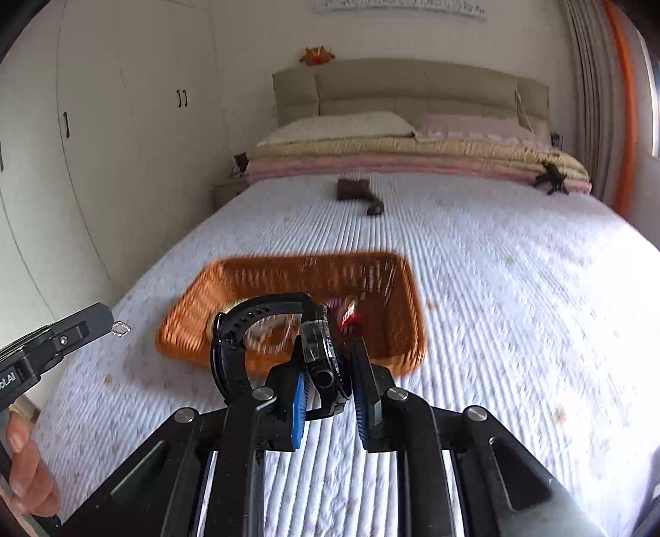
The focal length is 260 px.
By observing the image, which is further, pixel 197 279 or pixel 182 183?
pixel 182 183

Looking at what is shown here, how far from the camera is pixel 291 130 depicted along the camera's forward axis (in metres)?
1.118

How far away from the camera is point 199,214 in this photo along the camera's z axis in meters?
1.571

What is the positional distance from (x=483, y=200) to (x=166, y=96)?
1.706 m

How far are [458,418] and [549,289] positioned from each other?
426 mm

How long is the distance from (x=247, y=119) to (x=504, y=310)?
2015 mm

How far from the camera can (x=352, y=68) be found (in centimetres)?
126.5

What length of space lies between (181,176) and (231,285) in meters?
1.384

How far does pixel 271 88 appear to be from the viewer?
1.528 metres

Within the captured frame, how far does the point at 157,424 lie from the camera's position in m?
0.211

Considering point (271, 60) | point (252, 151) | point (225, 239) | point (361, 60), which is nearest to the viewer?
point (225, 239)

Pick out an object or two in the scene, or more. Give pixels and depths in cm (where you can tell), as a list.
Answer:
- brown hairbrush (357, 193): 74.0 cm
- ring (121, 330)
- black hair clip (551, 178)
- orange woven basket (391, 291): 32.7 cm
- black wristwatch (320, 351): 9.4 cm

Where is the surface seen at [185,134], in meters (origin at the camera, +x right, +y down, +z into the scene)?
(-0.917, -0.860, 1.328)

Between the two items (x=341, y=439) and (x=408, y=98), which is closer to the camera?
(x=341, y=439)

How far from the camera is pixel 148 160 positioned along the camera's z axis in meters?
1.080

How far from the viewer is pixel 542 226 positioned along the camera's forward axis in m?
0.524

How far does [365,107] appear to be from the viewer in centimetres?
135.2

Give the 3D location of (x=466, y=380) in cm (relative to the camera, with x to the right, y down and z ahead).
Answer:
(14.6, 11.8, 23.4)
